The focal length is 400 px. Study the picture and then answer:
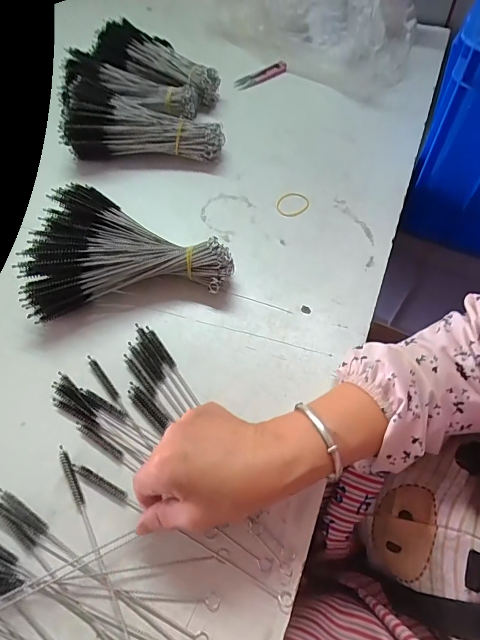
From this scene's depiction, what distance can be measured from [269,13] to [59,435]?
0.715 meters

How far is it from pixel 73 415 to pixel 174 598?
0.548ft

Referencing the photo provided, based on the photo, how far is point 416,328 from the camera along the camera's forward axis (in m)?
0.750

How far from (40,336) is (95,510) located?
0.181 metres

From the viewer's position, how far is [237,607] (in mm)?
281

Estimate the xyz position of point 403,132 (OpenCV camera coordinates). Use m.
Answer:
(0.244, -0.279, 0.590)

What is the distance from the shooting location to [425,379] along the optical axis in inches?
11.26

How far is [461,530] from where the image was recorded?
1.000 feet

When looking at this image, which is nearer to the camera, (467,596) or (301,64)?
(467,596)

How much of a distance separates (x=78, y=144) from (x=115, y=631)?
1.738 ft

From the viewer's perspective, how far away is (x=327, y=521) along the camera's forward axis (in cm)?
36.0

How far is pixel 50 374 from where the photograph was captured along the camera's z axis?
0.373 metres

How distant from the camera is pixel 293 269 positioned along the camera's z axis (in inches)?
17.21

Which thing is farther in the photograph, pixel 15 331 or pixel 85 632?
pixel 15 331

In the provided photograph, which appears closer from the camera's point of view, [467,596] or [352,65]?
[467,596]

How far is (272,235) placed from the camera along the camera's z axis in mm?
472

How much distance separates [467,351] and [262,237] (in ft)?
0.856

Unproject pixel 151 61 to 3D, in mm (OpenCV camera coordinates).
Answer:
(-134, -390, 599)

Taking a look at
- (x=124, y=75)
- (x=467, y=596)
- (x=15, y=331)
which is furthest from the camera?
(x=124, y=75)

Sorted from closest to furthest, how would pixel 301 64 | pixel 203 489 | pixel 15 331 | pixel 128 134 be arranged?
pixel 203 489, pixel 15 331, pixel 128 134, pixel 301 64

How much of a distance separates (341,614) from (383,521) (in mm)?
83

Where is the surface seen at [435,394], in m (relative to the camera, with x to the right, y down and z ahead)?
(0.138, 0.053, 0.280)

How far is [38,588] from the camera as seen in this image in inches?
11.16
